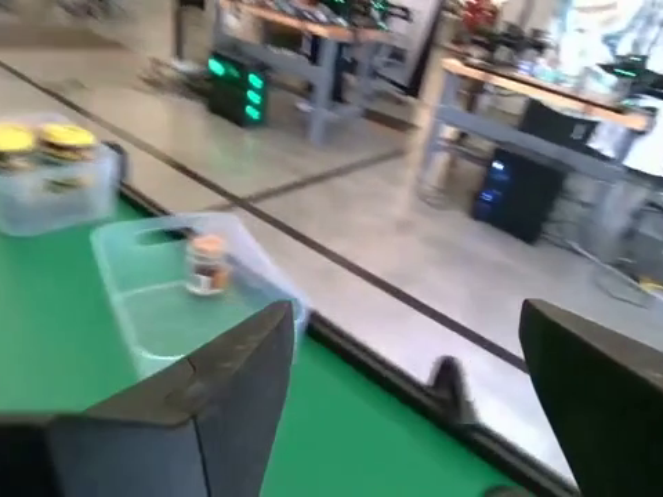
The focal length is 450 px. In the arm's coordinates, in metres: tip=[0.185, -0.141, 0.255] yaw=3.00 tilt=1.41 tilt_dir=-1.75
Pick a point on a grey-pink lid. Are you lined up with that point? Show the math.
Grey-pink lid: at (207, 262)
Going straight down, the gripper lands: below the image
Gap right in the image ≈ -0.134 m
Gap up in the image ≈ 0.310 m
Image right, in the arm's axes = (cos(yaw), sin(yaw)) = (cos(3.00), sin(3.00)) = (-0.990, 0.141)
Image up, in the arm's axes = (-sin(yaw), cos(yaw)) = (-0.141, -0.990)
Move = gap right * image right + gap up * image up = -0.134 * (-0.990, 0.141) + 0.310 * (-0.141, -0.990) = (0.089, -0.326) m
Target = tip + move = (0.185, -0.141) + (0.089, -0.326) = (0.274, -0.467) m
Length of the move = sqrt(0.089^2 + (-0.326)^2) = 0.338 m
Lined up (within 0.02 m)? 0.338 >= 0.02, so no
